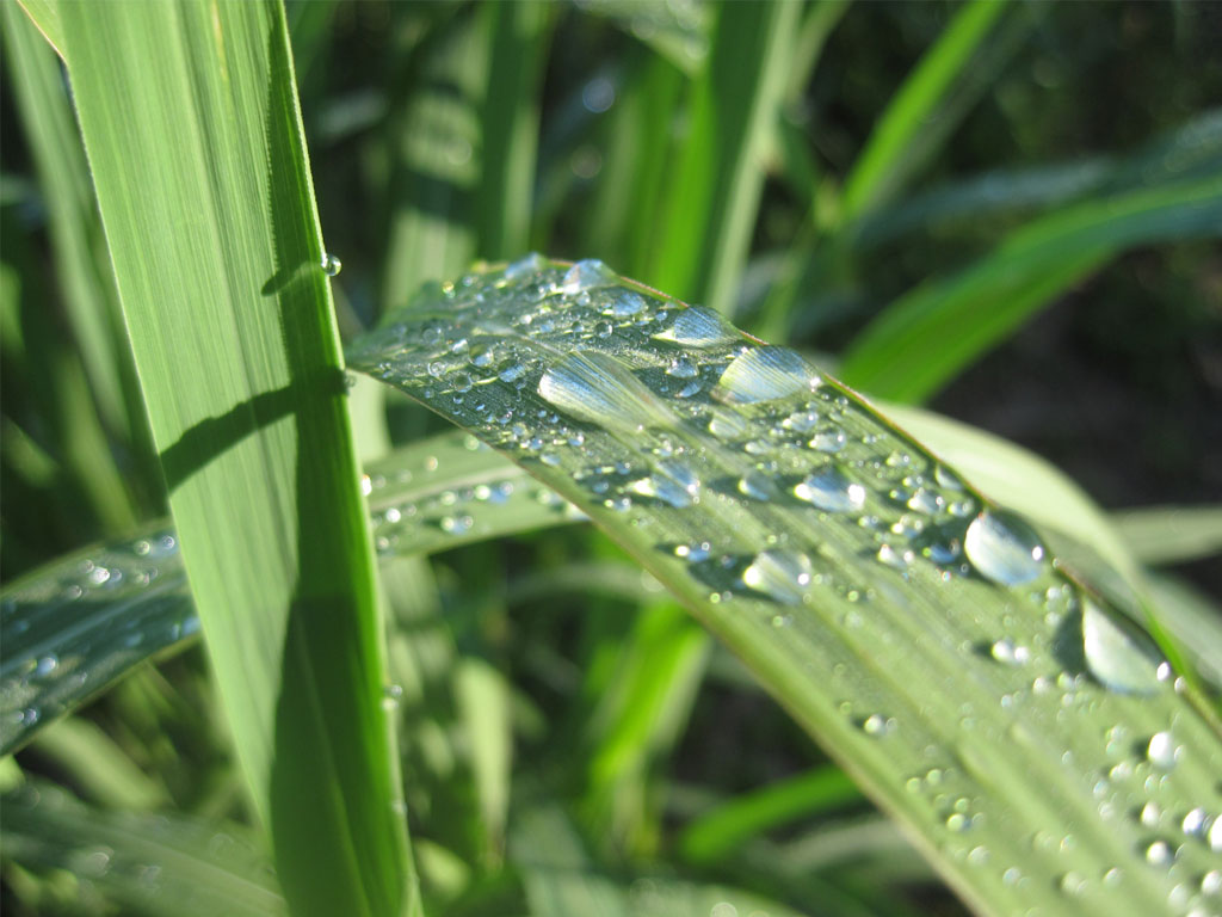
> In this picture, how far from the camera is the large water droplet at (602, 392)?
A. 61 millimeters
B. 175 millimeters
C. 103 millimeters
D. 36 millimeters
A
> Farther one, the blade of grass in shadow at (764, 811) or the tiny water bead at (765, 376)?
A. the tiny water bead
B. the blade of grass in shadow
B
